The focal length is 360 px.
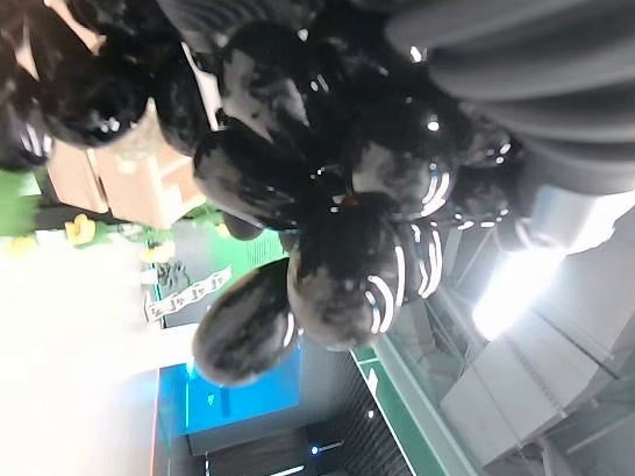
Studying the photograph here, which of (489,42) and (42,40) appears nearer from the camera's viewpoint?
(489,42)

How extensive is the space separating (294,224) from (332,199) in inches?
0.42

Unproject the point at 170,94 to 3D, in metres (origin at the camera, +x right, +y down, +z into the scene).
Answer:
(-0.039, -0.038, 0.101)

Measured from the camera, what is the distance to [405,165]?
70mm

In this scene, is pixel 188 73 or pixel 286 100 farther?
pixel 188 73

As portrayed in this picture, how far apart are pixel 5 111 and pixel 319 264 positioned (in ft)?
0.28

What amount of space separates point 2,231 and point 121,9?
0.888 ft

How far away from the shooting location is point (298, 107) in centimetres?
7.3

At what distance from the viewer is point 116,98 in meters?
0.10

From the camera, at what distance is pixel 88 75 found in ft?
0.30

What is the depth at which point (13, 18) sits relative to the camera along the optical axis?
87 mm

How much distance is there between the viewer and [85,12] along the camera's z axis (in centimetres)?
8.9

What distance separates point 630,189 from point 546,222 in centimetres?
1.5

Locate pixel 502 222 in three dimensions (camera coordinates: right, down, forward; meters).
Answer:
(0.044, -0.004, 0.084)

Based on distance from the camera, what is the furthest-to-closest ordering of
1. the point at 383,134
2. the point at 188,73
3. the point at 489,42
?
the point at 188,73 → the point at 383,134 → the point at 489,42

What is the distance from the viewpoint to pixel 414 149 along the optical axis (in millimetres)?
70

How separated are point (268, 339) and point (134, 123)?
2.71 inches

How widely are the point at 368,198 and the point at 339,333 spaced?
29mm

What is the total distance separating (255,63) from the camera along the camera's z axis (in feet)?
0.23

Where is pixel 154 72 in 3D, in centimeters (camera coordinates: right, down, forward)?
(-4.4, -4.4, 10.2)

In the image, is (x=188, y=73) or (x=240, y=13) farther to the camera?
(x=188, y=73)

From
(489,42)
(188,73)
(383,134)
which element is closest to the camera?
(489,42)

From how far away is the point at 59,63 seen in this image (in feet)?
0.30
